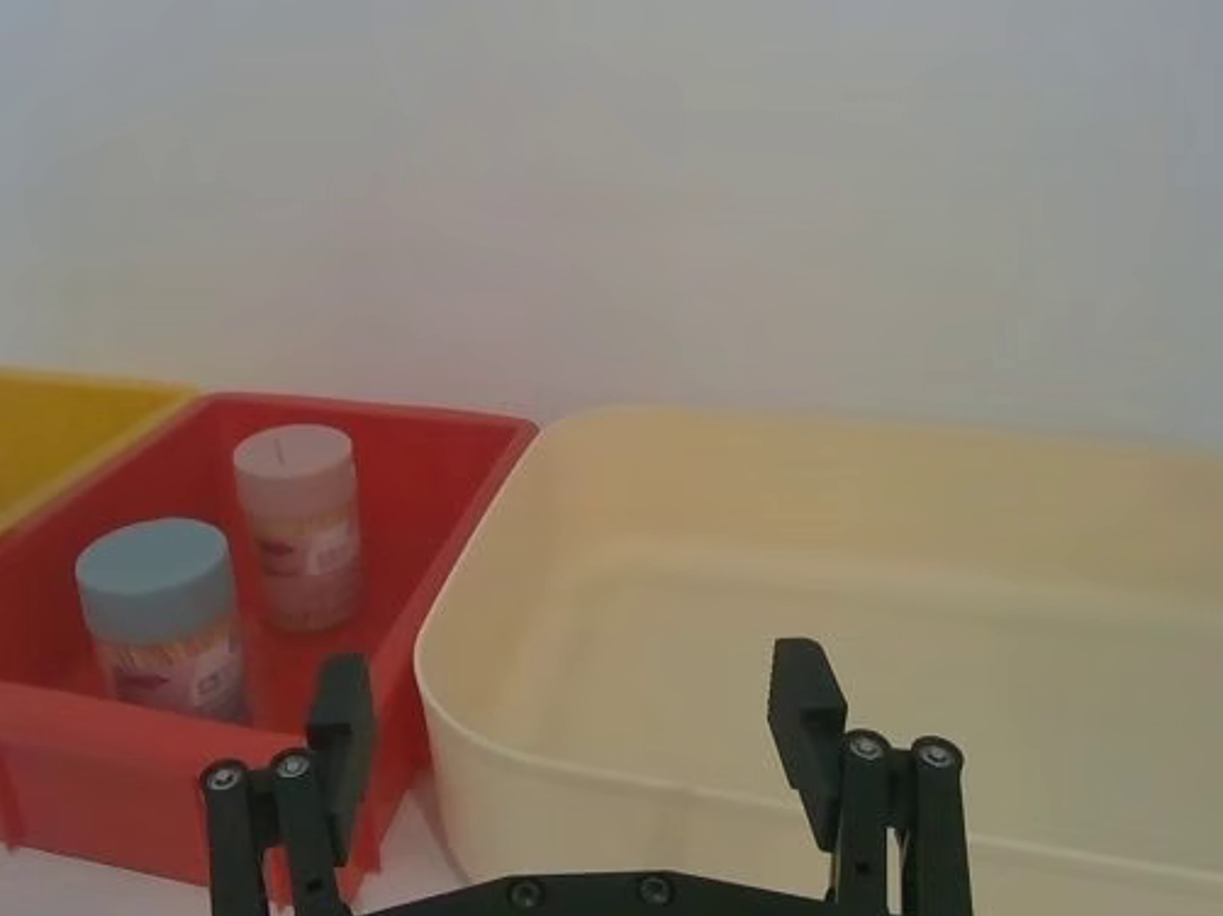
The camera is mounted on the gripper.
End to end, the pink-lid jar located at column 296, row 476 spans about 8.8cm.
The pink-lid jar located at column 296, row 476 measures 4.2cm across.
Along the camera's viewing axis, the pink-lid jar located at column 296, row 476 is 38.3cm out.
